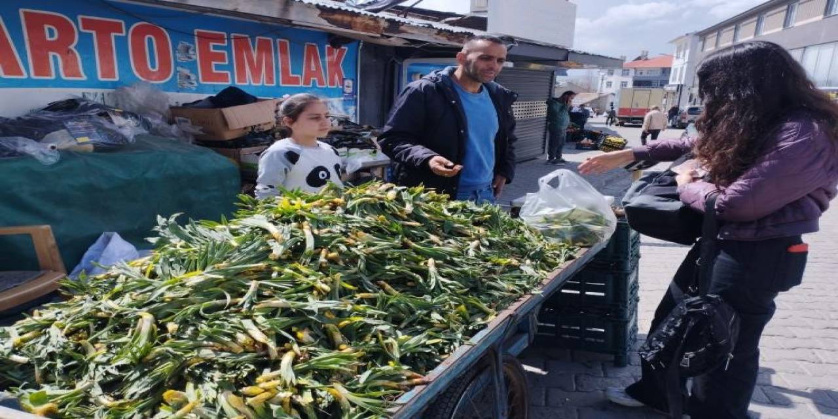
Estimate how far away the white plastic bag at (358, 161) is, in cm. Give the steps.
Edges: (344, 170), (375, 151)
Actual size ≈ 42.1 cm
Size in pixels = √((375 - 344)² + (170 - 151)²) = 36 px
Focal length ≈ 530 px
Depth = focal length · actual size / size in pixels = 530 · 42.1 / 36 = 619.8 cm
